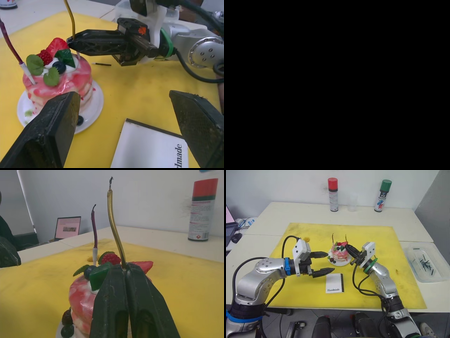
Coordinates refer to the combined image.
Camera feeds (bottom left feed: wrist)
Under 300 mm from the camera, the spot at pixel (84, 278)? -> Yes
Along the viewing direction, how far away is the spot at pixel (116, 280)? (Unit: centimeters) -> From the lens, the spot at pixel (116, 280) is about 7.2 cm away.
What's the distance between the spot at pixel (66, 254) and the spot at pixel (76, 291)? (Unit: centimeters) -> The 3D distance between the spot at pixel (66, 254) and the spot at pixel (76, 291) comes to 31.9 cm.
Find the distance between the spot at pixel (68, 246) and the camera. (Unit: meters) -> From the viewpoint of this photo, the spot at pixel (68, 246) is 0.532 m away.
